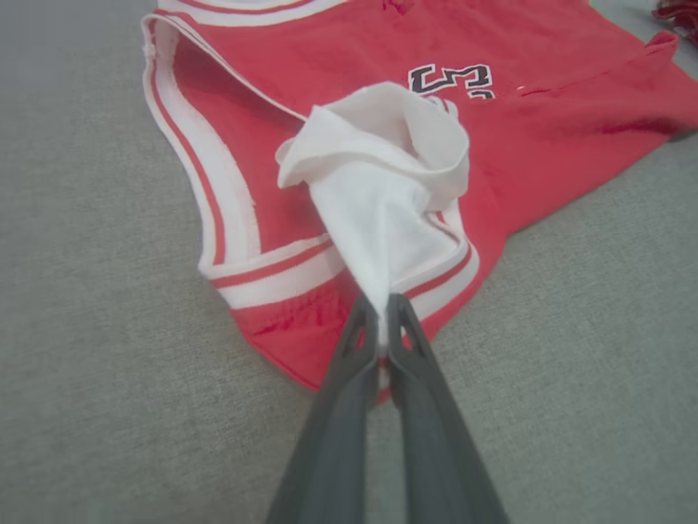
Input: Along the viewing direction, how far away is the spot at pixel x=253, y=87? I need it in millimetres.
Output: ~195mm
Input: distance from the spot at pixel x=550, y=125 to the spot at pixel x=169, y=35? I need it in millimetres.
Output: ~214mm
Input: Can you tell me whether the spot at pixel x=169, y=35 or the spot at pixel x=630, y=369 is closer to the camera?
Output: The spot at pixel x=630, y=369
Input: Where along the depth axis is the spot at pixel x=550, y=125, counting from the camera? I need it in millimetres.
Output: ~204mm
